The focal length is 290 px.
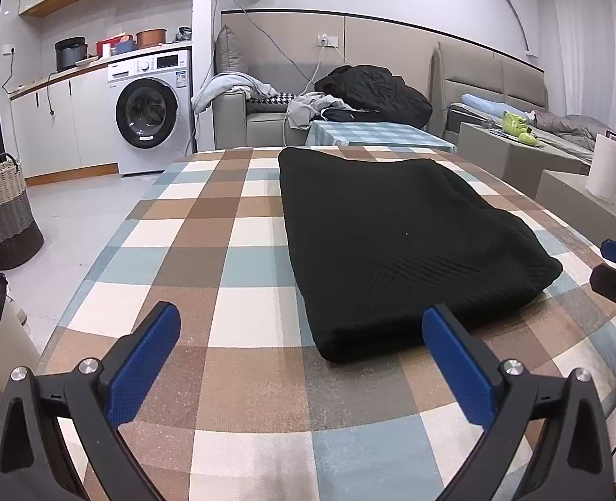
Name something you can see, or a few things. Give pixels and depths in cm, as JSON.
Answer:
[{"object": "checked tablecloth", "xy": [214, 226], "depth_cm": 35.5}, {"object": "folded black knit garment", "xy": [407, 250], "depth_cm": 28.4}, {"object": "washing machine", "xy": [151, 111], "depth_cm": 183.5}]

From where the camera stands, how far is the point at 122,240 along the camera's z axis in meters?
0.315

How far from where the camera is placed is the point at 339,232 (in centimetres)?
31.1

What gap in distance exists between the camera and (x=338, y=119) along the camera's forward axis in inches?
63.41

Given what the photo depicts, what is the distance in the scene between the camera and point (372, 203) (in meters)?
0.375

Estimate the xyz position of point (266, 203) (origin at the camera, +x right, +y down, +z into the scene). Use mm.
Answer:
(-60, -68, 416)

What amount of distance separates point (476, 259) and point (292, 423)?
233mm

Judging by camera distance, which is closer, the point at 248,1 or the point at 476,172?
the point at 476,172

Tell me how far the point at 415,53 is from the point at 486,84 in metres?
0.899

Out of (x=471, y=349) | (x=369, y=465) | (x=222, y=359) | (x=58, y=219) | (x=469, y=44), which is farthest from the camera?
(x=469, y=44)

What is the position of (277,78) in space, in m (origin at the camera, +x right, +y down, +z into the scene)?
(-0.264, -1.501, 2.218)

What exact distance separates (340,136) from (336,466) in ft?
4.278

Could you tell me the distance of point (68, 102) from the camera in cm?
161.1

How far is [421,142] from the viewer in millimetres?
1260

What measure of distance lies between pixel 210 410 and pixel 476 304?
0.216m

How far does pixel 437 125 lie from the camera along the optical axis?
100.33 inches

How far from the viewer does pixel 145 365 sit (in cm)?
8.0

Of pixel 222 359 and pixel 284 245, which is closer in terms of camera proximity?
pixel 222 359
